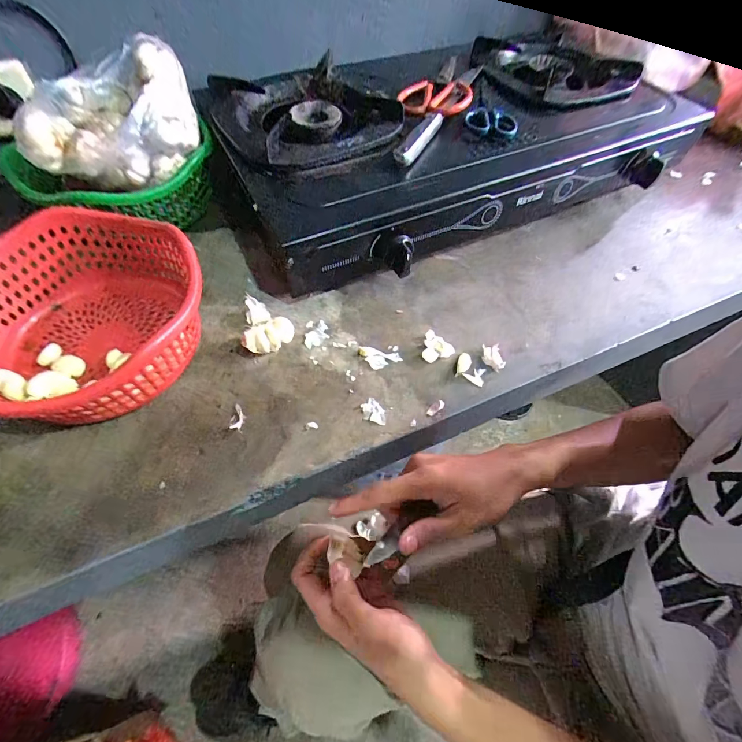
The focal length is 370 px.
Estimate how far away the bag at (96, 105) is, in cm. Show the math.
Edges: (11, 121), (198, 121)
Real size ~ 20.9 cm
Apparent size = 198 - 11 = 187 px
Distance from the camera = focal length * real size / apparent size = 370 * 20.9 / 187 = 41.4 cm
